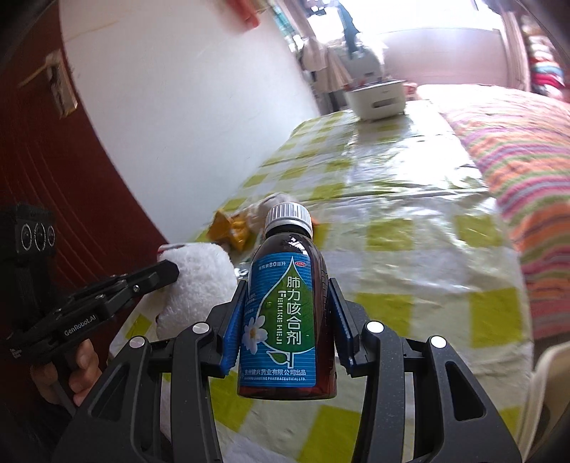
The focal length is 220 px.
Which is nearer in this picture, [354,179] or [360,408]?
[360,408]

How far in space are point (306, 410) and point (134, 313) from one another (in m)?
0.356

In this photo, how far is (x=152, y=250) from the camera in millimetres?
409

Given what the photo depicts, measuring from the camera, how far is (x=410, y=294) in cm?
17.3

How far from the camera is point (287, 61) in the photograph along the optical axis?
115.8cm

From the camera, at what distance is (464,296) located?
0.467 feet

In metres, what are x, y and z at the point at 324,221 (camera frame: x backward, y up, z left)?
(-0.310, 0.018, -0.054)

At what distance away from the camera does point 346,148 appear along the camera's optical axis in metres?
0.502

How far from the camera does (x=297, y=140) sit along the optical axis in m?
0.727

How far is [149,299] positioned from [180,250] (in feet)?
0.786

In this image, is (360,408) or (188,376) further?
(360,408)

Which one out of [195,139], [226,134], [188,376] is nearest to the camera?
[188,376]

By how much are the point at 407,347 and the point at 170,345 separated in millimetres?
94

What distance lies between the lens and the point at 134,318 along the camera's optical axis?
30.5 cm

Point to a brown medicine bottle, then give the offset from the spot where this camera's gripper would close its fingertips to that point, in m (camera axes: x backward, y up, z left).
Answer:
(285, 313), offset (0.045, 0.004, 0.002)

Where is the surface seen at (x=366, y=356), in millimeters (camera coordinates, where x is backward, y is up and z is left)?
(-66, -44, -28)

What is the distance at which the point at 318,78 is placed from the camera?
4.788 ft

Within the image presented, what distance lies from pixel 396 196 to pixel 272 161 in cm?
43.8
